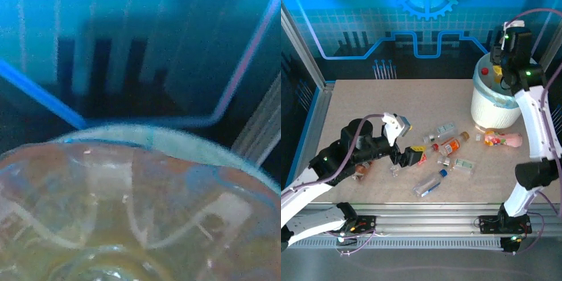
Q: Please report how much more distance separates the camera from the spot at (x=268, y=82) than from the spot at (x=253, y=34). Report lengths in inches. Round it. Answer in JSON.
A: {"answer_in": 3}
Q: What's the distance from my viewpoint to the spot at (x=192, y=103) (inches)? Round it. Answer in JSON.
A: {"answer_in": 20}
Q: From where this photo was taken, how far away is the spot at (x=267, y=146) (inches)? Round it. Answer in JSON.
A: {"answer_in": 23}
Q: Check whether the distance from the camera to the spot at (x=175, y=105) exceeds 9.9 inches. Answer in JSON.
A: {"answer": true}
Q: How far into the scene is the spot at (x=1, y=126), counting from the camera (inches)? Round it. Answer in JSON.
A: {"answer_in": 18}
